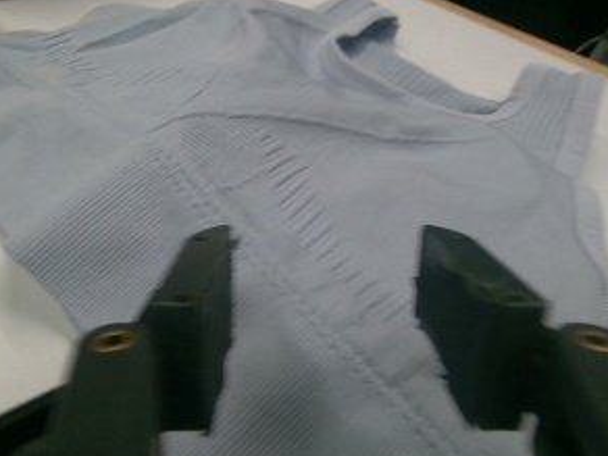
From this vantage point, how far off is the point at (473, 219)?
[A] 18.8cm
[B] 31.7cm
[A] 18.8cm
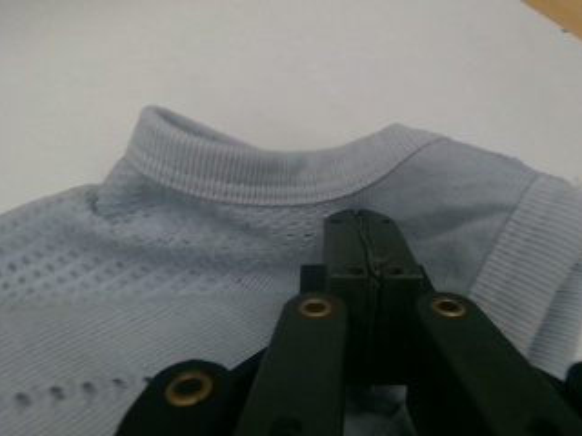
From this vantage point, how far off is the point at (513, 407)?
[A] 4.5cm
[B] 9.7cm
[A] 4.5cm
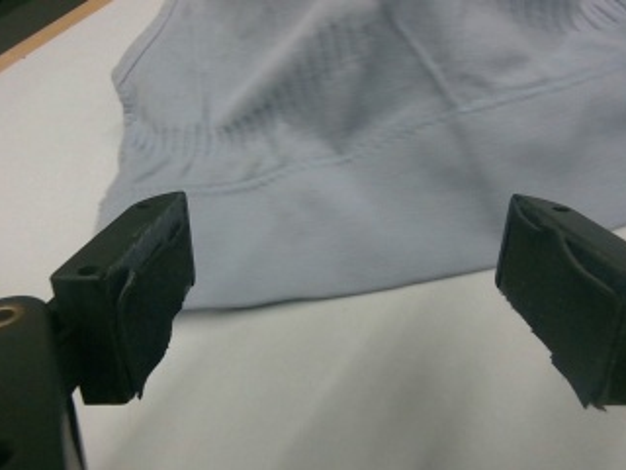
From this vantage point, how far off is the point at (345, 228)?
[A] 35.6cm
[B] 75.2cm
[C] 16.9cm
[C] 16.9cm
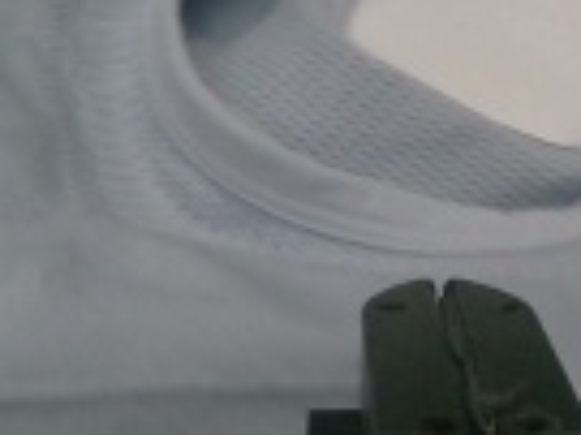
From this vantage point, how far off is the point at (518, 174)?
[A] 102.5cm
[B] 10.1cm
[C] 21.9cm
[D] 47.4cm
[C] 21.9cm
